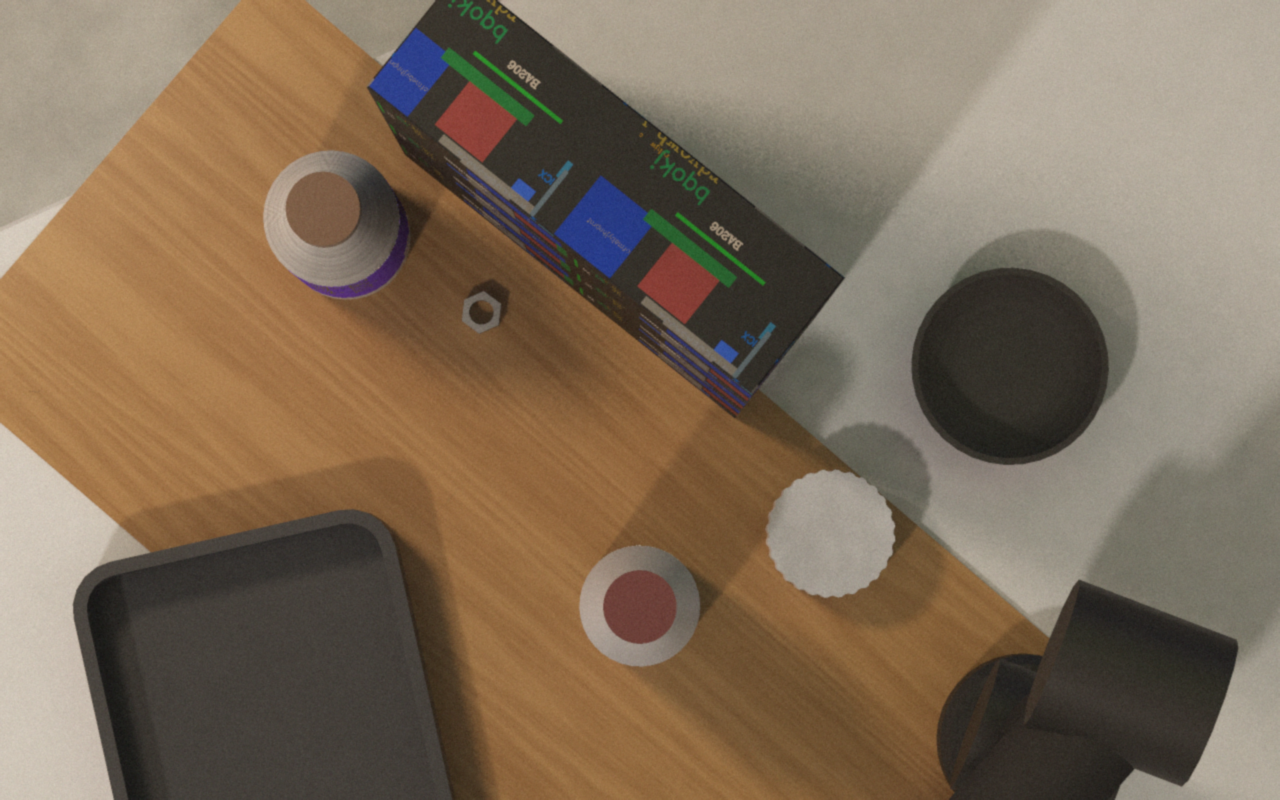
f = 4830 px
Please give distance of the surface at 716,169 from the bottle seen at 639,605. 0.24 m
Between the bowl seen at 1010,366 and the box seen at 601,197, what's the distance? 0.36 m
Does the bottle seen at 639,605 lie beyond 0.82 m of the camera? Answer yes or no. yes
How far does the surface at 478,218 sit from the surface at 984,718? 0.33 m
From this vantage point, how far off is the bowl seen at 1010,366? 2.11 m
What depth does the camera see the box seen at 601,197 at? 1.81 m
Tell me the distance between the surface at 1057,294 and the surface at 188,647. 0.41 m
